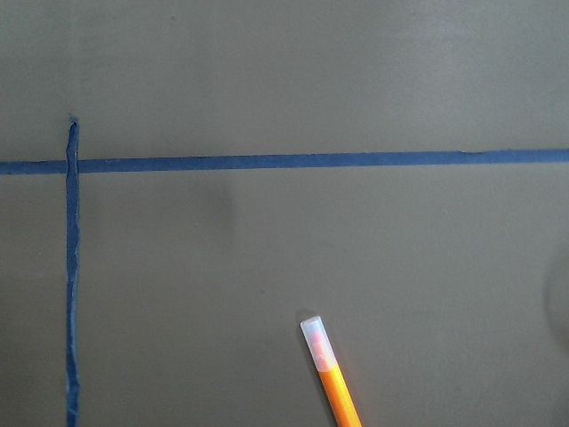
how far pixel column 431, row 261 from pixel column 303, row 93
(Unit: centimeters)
Around 15.9 cm.
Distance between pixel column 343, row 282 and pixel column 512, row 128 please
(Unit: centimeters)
Around 17.4 cm.
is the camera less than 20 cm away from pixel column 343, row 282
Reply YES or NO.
NO.
